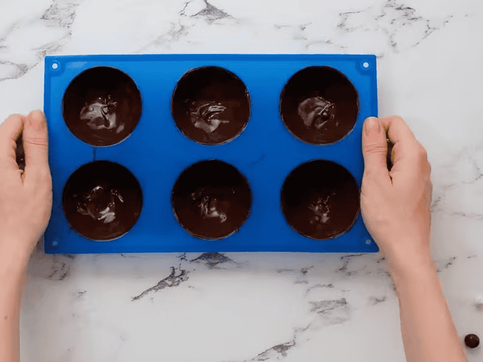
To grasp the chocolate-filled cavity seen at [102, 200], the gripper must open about 71 mm.
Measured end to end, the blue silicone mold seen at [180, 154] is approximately 270 mm.
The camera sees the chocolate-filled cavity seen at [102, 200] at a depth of 671 mm.
